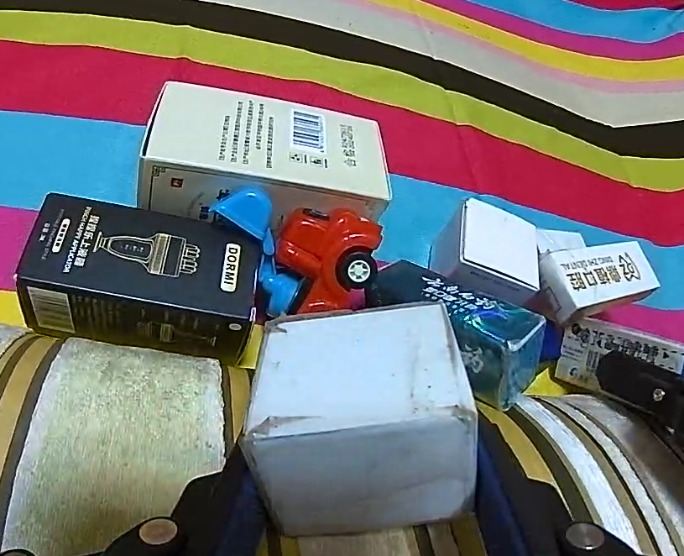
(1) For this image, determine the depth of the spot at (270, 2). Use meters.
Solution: 0.357 meters.
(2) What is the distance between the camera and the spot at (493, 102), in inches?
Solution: 15.0 inches.
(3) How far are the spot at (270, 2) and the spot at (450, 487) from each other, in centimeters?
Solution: 37.2 centimeters.
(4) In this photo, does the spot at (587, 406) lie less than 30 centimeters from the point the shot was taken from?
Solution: Yes.
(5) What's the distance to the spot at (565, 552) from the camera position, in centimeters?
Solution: 6.8 centimeters.
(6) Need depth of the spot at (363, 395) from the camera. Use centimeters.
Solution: 10.0 centimeters.
